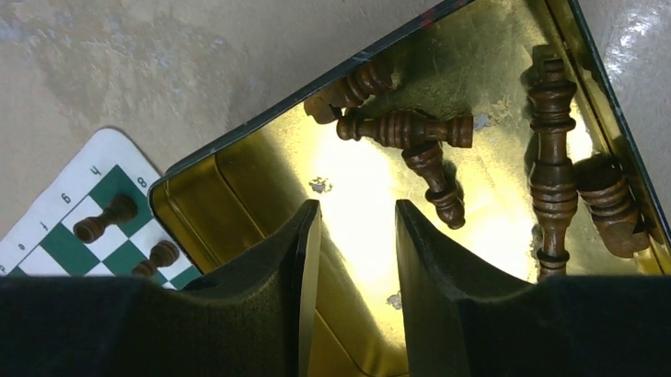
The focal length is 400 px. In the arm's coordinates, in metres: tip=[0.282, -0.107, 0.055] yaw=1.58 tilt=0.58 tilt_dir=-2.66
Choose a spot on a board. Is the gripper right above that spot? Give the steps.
Board: at (109, 171)
Spot straight below the gripper: (384, 165)
Offset right in the image ≈ -0.165 m
Offset up in the image ≈ -0.020 m
Image right, in the arm's axes = (cos(yaw), sin(yaw)) = (cos(1.58), sin(1.58)) = (-0.009, 1.000)
Image up, in the arm's axes = (-sin(yaw), cos(yaw)) = (-1.000, -0.009)
Move = offset right × image right + offset up × image up = -0.165 × (-0.009, 1.000) + (-0.020) × (-1.000, -0.009) = (0.021, -0.165) m
Goal = tip + move = (0.282, -0.107) + (0.021, -0.165) = (0.303, -0.272) m
Length of the move = √(0.021² + (-0.165)²) = 0.166 m
Lined up (within 0.02 m)? 0.166 ≥ 0.02, so no
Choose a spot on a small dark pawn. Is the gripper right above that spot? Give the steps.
Small dark pawn: at (423, 157)
Spot straight below the gripper: (384, 165)
Offset right in the image ≈ 0.020 m
Offset up in the image ≈ 0.012 m
Image right, in the arm's axes = (cos(yaw), sin(yaw)) = (cos(1.58), sin(1.58)) = (-0.009, 1.000)
Image up, in the arm's axes = (-sin(yaw), cos(yaw)) = (-1.000, -0.009)
Move = offset right × image right + offset up × image up = 0.020 × (-0.009, 1.000) + 0.012 × (-1.000, -0.009) = (-0.012, 0.020) m
Goal = tip + move = (0.282, -0.107) + (-0.012, 0.020) = (0.270, -0.087) m
Length of the move = √((-0.012)² + 0.020²) = 0.023 m
Lined up (within 0.02 m)? 0.023 ≥ 0.02, so no
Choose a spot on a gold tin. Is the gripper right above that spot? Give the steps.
Gold tin: at (464, 53)
Spot straight below the gripper: (384, 165)
Offset right in the image ≈ 0.031 m
Offset up in the image ≈ 0.053 m
Image right, in the arm's axes = (cos(yaw), sin(yaw)) = (cos(1.58), sin(1.58)) = (-0.009, 1.000)
Image up, in the arm's axes = (-sin(yaw), cos(yaw)) = (-1.000, -0.009)
Move = offset right × image right + offset up × image up = 0.031 × (-0.009, 1.000) + 0.053 × (-1.000, -0.009) = (-0.053, 0.031) m
Goal = tip + move = (0.282, -0.107) + (-0.053, 0.031) = (0.229, -0.076) m
Length of the move = √((-0.053)² + 0.031²) = 0.061 m
Lined up (within 0.02 m)? 0.061 ≥ 0.02, so no
